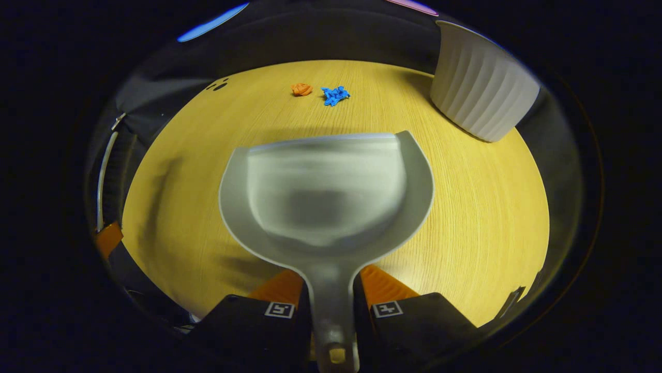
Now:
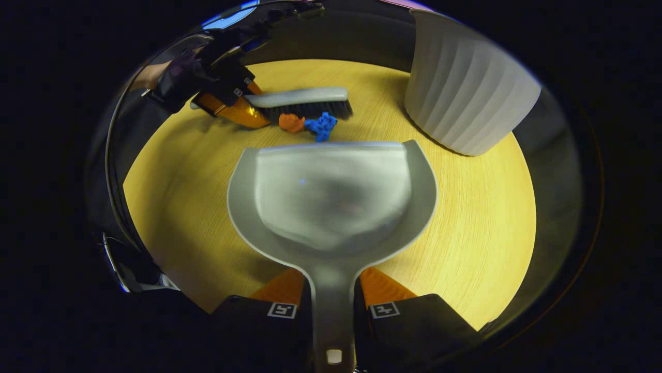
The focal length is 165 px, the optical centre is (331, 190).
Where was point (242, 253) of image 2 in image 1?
hidden
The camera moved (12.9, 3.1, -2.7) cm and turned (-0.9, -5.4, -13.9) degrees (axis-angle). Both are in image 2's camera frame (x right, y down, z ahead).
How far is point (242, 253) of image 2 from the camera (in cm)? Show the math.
Same point in image 1: hidden, so can't triangulate
Depth: about 15.4 cm
